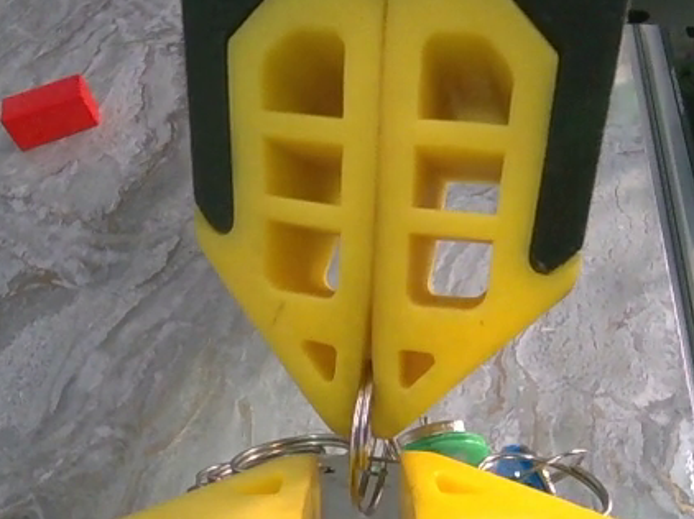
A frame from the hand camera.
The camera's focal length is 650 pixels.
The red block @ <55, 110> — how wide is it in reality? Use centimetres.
Approximately 3.8 cm.
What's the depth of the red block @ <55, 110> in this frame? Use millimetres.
Looks like 460 mm.
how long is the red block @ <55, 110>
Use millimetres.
Around 64 mm, longest side.
